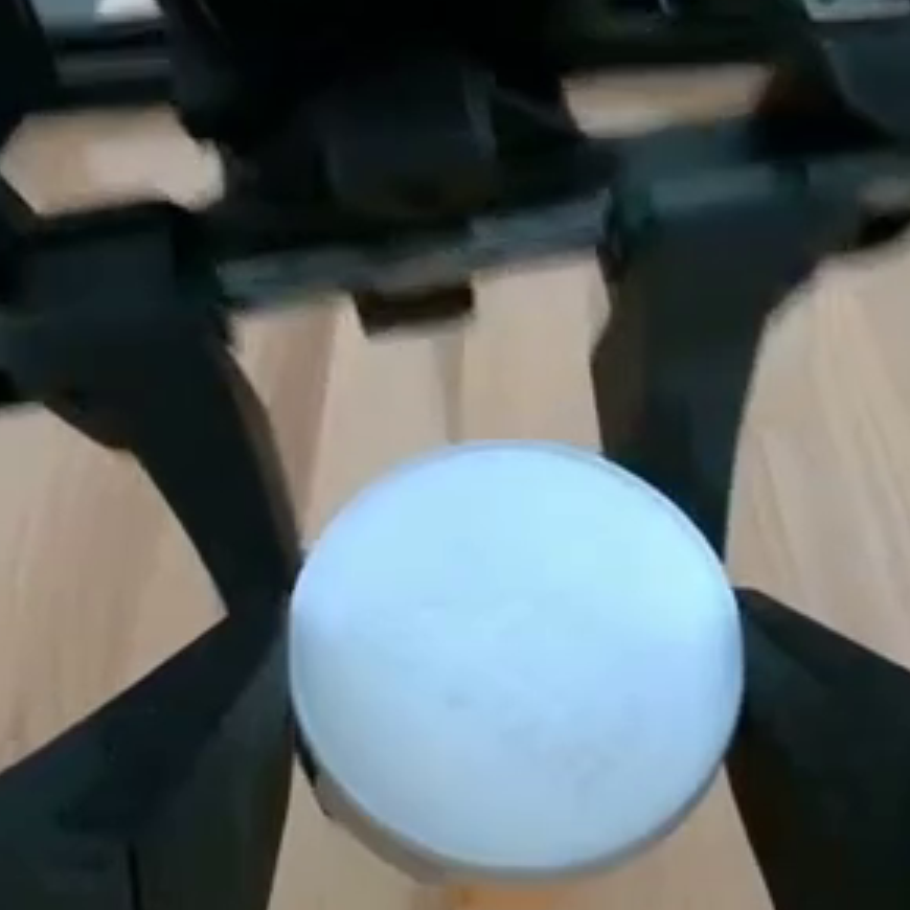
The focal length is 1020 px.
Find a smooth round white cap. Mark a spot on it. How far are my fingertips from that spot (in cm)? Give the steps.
Where the fingertips would meet: at (497, 632), depth ~ 10.9 cm
Smooth round white cap: at (516, 641), depth ~ 9.6 cm
Forward = object depth - fingertip depth = 9.6 - 10.9 = -1.3 cm
Right of the fingertips ~ 0.1 cm
Down from the fingertips ~ -0.1 cm
Total distance = sqrt(forward**2 + right**2 + down**2) = sqrt((-1.3)**2 + 0.1**2 + (-0.1)**2) = 1.3 cm
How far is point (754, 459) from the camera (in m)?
0.31
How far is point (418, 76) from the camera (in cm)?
13.9
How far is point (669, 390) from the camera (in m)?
0.14
